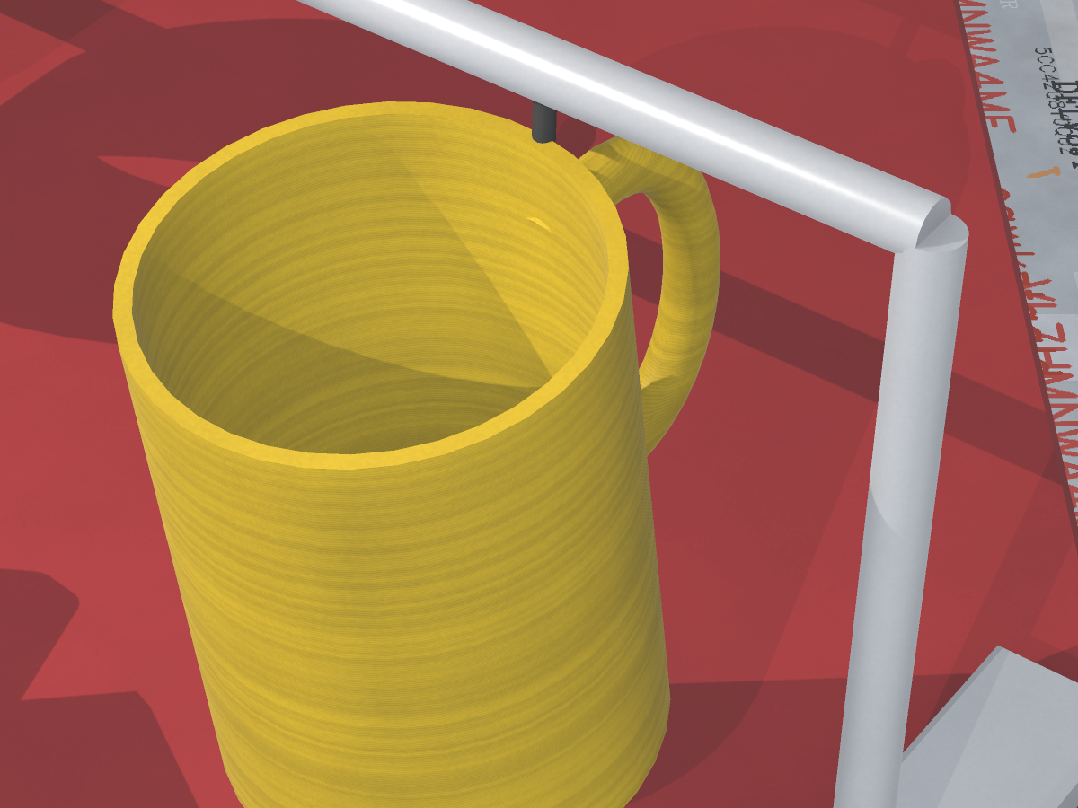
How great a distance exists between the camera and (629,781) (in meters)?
0.596

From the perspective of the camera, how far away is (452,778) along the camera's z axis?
56.8cm

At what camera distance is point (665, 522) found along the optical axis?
71.7 cm

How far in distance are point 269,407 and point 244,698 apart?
56 mm

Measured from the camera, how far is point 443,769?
56.6 cm

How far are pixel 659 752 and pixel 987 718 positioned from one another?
0.204 feet

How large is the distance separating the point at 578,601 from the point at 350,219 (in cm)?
7.7

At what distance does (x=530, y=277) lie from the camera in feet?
1.909

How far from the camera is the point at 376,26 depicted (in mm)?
560

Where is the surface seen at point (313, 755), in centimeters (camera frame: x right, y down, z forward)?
(-3.6, 5.7, 56.9)

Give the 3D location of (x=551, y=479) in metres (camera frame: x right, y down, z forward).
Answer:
(0.002, 0.011, 0.530)

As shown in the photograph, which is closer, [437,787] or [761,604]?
[437,787]

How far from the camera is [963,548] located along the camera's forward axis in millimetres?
713

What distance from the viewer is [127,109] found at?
824mm

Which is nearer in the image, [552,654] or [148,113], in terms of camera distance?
[552,654]

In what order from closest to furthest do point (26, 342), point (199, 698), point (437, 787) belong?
point (437, 787)
point (199, 698)
point (26, 342)

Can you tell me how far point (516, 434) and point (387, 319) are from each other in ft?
0.284
